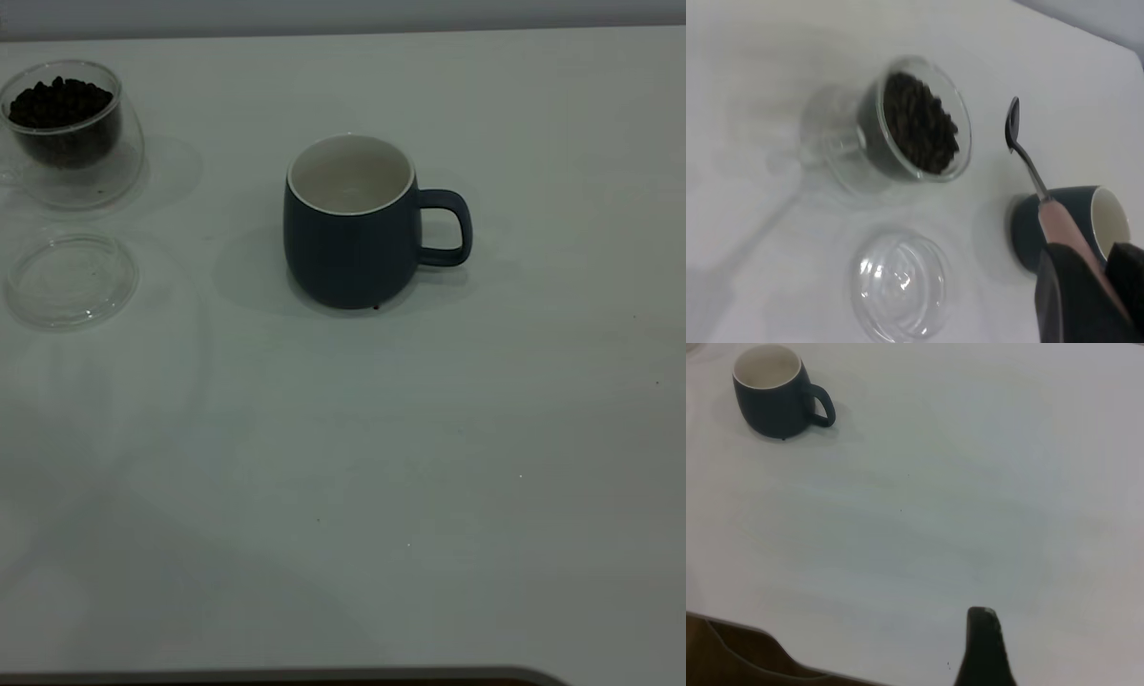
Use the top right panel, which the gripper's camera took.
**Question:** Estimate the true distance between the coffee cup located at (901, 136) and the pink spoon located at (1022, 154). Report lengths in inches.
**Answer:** 10.0

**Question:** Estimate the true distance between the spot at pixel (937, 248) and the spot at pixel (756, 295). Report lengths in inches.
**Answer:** 6.3

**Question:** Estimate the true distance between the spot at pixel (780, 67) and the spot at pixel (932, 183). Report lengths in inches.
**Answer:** 6.4

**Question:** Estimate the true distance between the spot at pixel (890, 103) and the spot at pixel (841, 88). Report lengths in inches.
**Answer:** 3.6

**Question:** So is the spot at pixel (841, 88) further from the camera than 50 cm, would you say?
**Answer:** no

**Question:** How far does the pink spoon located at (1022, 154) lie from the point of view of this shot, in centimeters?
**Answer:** 50.3

